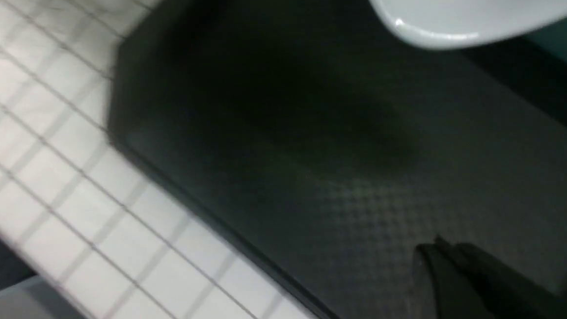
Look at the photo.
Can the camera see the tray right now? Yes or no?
yes
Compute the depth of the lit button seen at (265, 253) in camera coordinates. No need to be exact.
not in this picture
